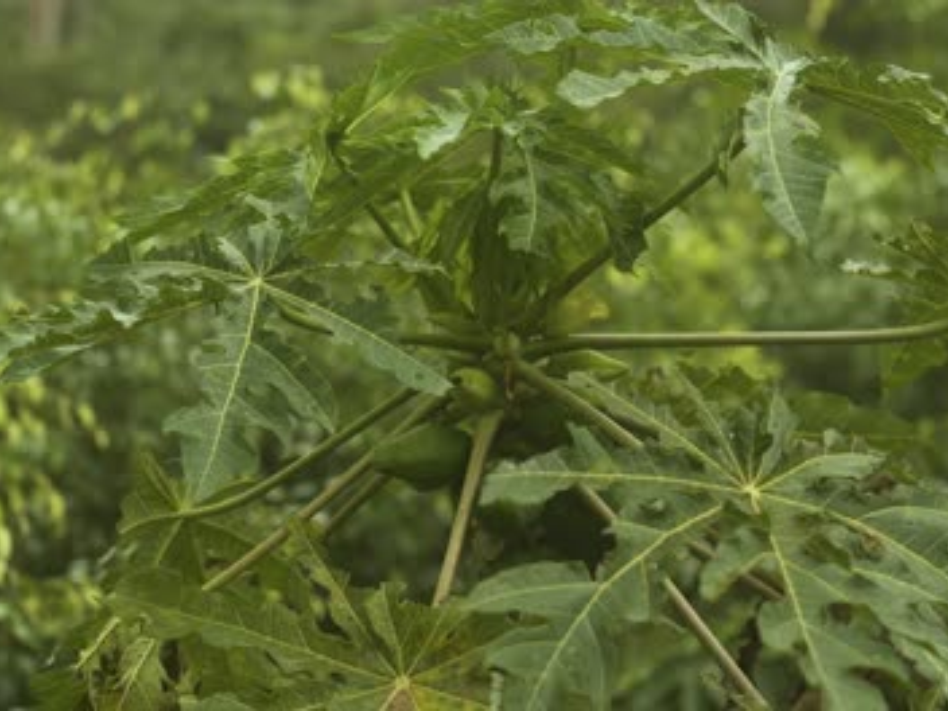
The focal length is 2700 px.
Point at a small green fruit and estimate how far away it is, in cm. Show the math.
Location: (424, 456)
Edge pixels: (373, 461), (467, 453)
Span in the image = √((467 − 373)² + (461 − 453)²) = 94 px
Actual span ≈ 11.1 cm
Distance from the camera = focal length × actual span ÷ span in the image = 2700 × 11.1 ÷ 94 = 318.8 cm
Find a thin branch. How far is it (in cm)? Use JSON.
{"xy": [750, 337], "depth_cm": 317.6}
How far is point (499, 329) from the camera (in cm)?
321.4
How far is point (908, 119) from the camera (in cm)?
304.5
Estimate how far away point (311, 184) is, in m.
3.08
